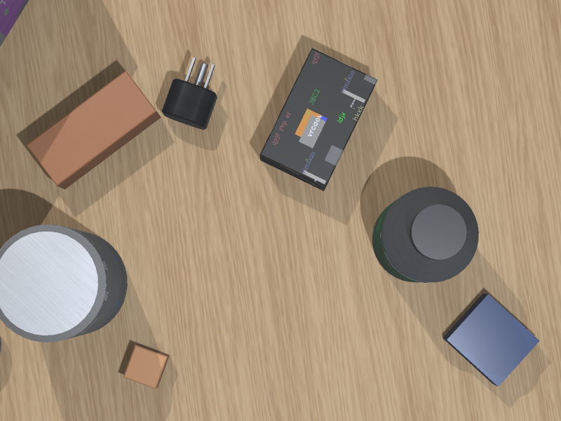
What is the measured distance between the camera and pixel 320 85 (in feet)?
2.95

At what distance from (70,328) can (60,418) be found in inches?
5.46

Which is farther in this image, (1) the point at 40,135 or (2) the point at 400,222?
(1) the point at 40,135

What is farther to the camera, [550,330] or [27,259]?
[550,330]

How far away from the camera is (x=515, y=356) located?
909mm

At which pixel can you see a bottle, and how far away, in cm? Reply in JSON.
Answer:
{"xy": [426, 236], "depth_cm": 79.5}

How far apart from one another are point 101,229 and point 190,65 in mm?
120

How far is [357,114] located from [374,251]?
3.62 inches

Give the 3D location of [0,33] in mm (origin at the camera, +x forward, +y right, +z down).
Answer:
(926, -178, -112)

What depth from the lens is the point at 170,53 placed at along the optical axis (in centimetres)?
94.4

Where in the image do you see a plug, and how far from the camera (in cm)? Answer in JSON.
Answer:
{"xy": [191, 99], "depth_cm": 91.0}

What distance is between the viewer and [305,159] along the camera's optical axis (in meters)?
0.90

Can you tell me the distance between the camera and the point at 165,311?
0.94 metres

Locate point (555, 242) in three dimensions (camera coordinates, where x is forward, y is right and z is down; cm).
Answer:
(93.8, 17.7, 2.0)

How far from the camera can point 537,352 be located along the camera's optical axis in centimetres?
93.5

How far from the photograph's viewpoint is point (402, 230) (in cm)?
82.0

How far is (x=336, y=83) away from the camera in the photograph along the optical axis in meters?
0.90
